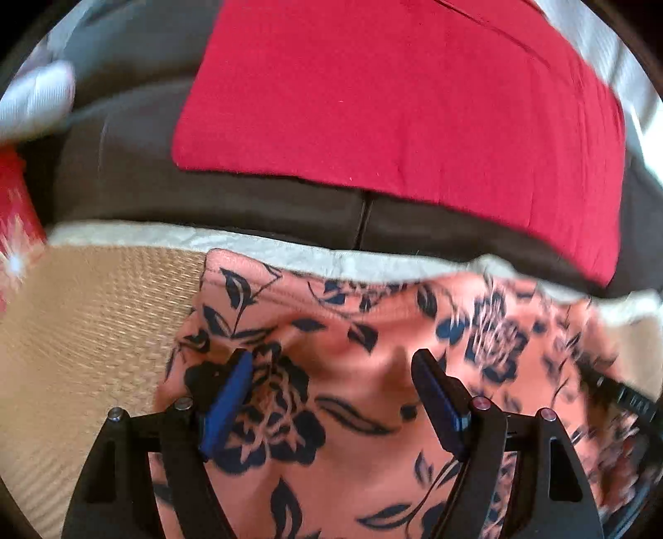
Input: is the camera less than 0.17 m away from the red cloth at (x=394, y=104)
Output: no
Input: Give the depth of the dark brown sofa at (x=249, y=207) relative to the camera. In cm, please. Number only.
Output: 28.0
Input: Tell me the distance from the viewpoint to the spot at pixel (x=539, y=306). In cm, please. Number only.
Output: 17.1
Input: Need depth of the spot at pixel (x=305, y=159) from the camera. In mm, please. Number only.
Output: 254
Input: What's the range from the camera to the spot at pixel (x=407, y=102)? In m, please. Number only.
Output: 0.231
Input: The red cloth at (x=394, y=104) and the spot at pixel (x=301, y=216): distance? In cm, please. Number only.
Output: 17.5
